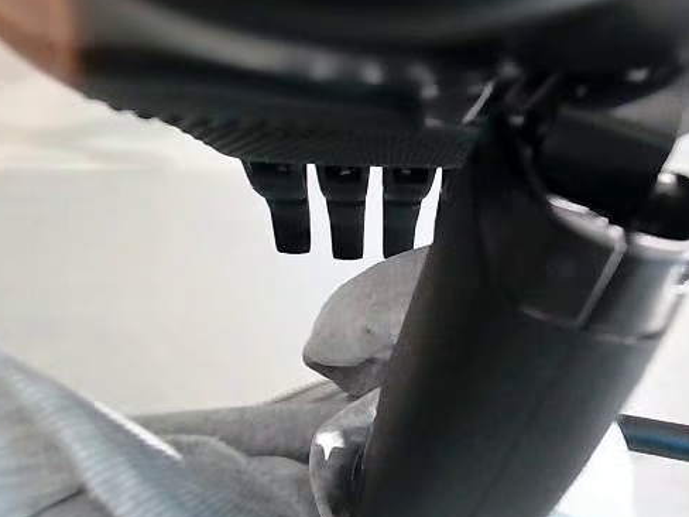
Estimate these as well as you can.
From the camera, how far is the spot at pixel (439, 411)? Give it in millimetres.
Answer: 65 millimeters, roughly.
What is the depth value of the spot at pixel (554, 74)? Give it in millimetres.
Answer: 52 millimeters or so.
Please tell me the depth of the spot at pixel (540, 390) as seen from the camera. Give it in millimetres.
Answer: It's roughly 57 millimeters from the lens.
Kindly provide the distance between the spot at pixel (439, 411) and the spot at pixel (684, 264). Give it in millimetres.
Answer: 39 millimeters
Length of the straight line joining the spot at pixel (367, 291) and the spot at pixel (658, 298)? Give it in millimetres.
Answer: That's roughly 69 millimeters.
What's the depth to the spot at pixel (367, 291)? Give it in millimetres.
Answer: It's 110 millimeters away.
